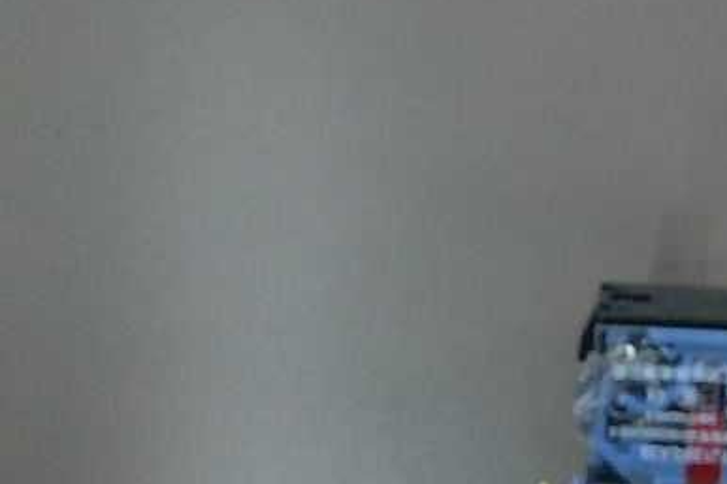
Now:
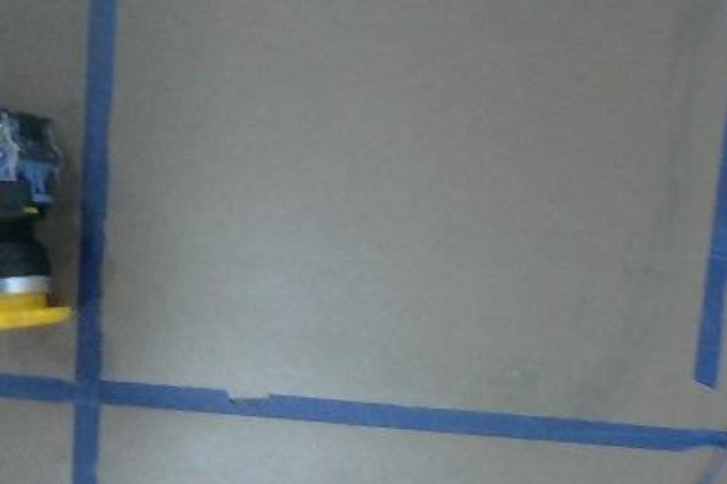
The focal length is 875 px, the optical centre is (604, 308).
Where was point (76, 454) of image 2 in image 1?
out of view
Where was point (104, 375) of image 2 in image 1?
out of view
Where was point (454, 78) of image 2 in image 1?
out of view
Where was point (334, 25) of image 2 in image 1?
out of view
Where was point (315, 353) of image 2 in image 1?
out of view
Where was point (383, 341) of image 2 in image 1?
out of view
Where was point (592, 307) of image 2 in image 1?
out of view
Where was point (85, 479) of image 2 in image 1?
out of view
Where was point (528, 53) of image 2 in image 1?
out of view
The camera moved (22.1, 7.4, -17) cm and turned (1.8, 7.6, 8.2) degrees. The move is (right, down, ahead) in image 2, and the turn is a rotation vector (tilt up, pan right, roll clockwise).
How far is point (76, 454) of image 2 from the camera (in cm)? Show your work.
Same point in image 1: out of view, so can't triangulate
Estimated depth ≈ 34.5 cm
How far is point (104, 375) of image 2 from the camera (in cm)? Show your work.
Same point in image 1: out of view, so can't triangulate
Estimated depth ≈ 34.1 cm
